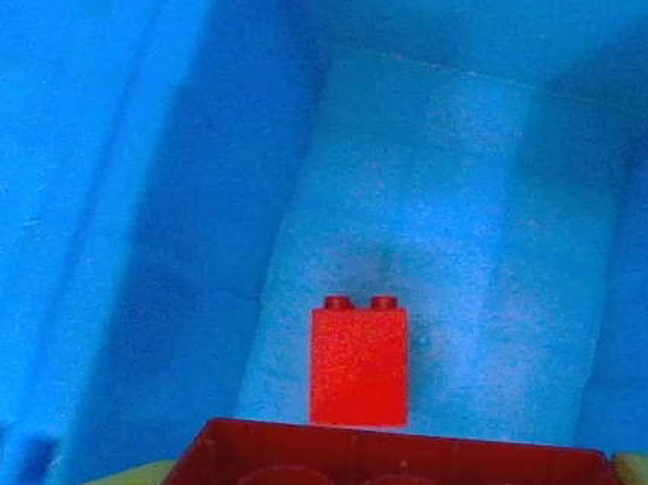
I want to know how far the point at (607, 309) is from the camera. Approx. 20.9 centimeters.
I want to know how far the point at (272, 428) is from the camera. Approx. 8.8 centimeters.
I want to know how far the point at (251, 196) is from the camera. Approx. 19.3 centimeters.
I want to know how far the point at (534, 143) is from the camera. Approx. 23.0 centimeters.
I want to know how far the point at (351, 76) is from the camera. Approx. 24.5 centimeters.
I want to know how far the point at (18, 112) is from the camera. Approx. 26.2 centimeters.
